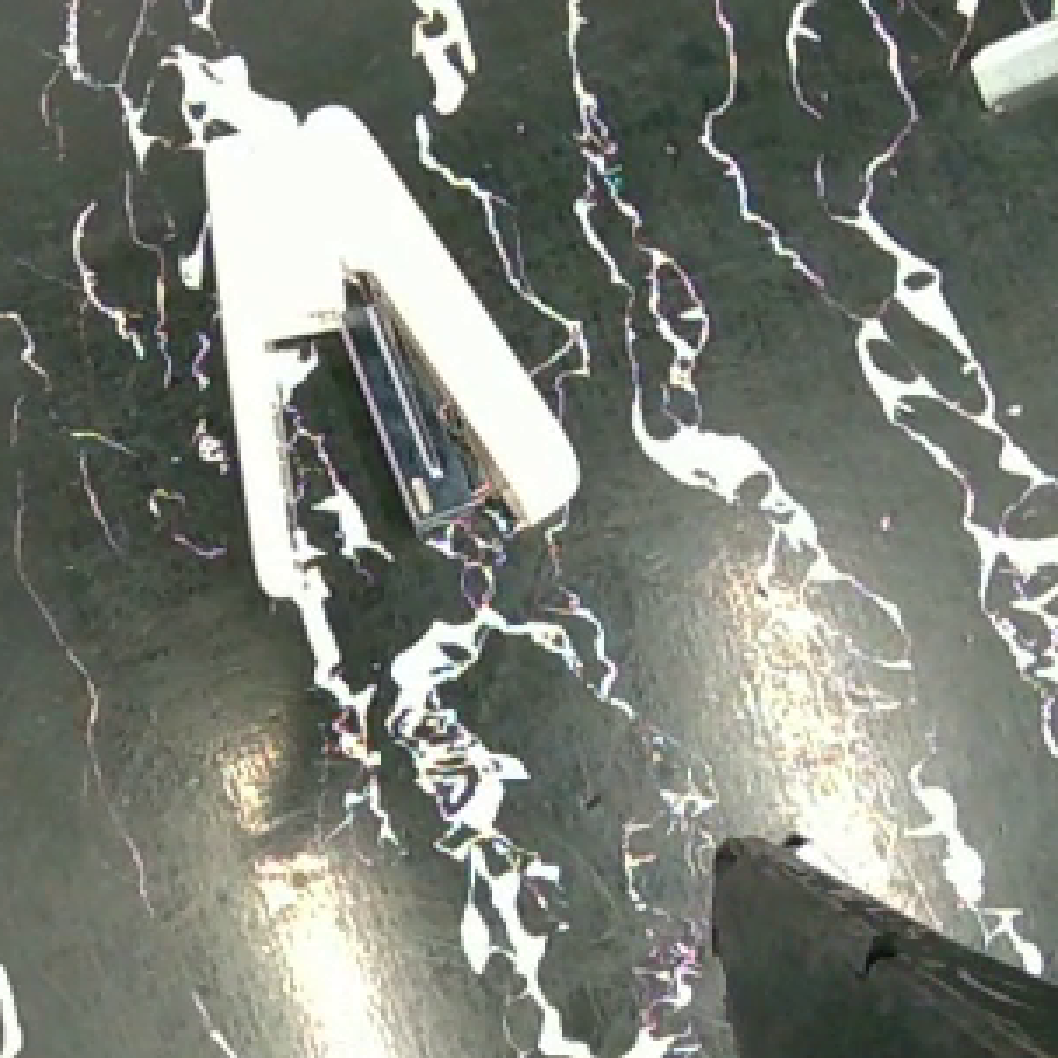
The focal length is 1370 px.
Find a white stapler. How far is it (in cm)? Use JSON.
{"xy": [329, 246], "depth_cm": 30.4}
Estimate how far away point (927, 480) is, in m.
0.320
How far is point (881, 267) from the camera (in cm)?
31.9
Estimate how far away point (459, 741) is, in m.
0.331
